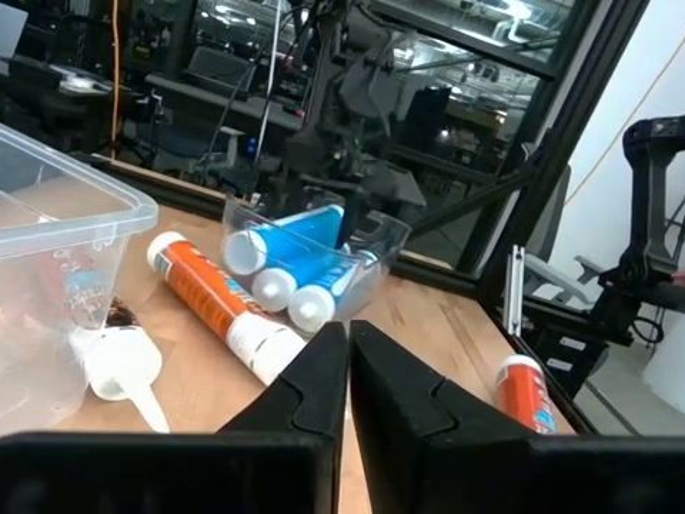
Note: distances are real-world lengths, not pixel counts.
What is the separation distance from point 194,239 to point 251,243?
0.203m

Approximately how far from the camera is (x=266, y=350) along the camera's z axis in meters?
0.389

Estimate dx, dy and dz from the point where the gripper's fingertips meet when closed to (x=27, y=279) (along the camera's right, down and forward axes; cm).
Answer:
(-15.7, -0.9, 10.5)

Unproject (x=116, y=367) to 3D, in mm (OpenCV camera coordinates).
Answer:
(-162, 79, 318)

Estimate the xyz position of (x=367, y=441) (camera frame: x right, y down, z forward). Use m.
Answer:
(0.005, 0.035, 0.088)

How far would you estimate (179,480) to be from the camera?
3.4cm

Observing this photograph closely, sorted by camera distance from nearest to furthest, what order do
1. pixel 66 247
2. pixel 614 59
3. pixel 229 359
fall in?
1. pixel 66 247
2. pixel 229 359
3. pixel 614 59

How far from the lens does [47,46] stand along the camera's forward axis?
2522 mm

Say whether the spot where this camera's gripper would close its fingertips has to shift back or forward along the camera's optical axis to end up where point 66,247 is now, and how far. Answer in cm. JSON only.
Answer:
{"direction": "forward", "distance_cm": 11.9}

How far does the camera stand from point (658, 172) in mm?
747

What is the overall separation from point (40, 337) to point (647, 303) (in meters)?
0.841

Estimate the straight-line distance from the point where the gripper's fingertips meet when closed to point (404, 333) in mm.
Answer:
508

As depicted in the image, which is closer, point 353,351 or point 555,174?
point 353,351

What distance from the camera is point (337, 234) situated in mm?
601

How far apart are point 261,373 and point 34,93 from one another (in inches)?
92.67

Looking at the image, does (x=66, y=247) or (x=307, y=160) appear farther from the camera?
(x=307, y=160)

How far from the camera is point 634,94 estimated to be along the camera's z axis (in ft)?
8.501

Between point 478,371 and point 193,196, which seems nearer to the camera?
point 478,371

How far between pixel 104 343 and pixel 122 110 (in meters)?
2.554

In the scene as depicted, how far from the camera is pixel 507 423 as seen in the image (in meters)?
0.062

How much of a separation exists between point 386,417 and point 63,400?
0.297m

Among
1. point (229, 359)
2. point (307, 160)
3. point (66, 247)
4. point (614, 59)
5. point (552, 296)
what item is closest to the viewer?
point (66, 247)

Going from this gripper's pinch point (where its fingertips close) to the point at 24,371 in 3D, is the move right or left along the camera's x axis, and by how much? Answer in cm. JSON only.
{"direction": "left", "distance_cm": 18.1}

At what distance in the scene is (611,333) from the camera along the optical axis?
82.7cm

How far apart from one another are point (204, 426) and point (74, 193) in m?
0.192

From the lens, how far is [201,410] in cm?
34.8

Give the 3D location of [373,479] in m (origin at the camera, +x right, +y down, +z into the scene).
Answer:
(0.005, 0.041, 0.085)
